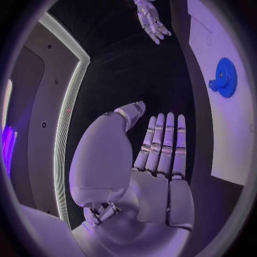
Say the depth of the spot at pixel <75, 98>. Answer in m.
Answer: 1.36 m
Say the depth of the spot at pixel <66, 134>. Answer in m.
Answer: 1.15 m
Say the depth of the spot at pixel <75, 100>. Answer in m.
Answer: 1.37 m
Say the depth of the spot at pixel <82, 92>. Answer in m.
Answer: 1.24 m
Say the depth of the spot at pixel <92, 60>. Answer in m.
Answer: 1.32 m
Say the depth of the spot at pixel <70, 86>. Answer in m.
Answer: 1.18 m
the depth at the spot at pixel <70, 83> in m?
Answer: 1.16 m
